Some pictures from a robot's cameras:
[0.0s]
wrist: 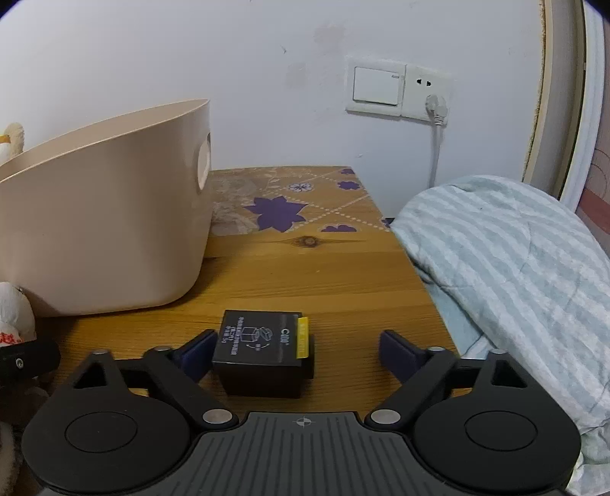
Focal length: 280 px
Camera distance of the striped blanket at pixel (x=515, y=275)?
It's about 204mm away.

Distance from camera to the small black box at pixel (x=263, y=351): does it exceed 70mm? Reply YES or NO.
YES

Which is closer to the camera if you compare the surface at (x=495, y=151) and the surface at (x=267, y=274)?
The surface at (x=267, y=274) sits closer.

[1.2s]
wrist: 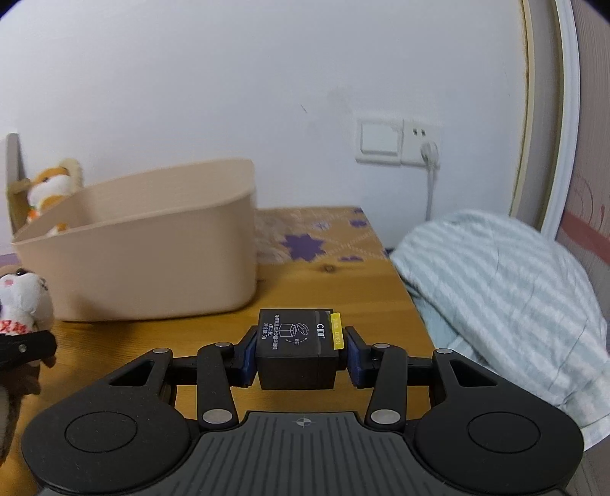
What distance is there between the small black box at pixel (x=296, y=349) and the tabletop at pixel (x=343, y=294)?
The distance is about 195mm.

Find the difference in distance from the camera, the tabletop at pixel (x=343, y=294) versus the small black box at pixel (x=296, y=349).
Just about 189mm.

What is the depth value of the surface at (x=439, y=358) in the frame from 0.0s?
84mm from the camera.

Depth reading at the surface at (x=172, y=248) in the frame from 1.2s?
217mm, roughly.

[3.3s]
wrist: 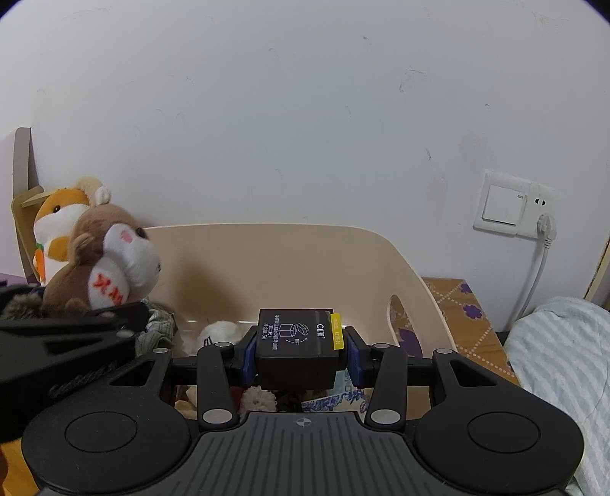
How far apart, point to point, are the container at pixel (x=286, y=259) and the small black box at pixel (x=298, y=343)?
Somewhere around 165mm.

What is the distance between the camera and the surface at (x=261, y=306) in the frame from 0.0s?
About 189mm from the camera.

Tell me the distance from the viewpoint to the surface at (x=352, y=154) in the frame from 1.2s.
Roughly 482mm.

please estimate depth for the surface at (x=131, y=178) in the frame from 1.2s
It's 357mm away.

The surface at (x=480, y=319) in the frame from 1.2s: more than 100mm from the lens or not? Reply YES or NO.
YES

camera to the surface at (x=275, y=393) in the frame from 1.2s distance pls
About 204mm.

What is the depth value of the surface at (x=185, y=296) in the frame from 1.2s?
Approximately 251mm.

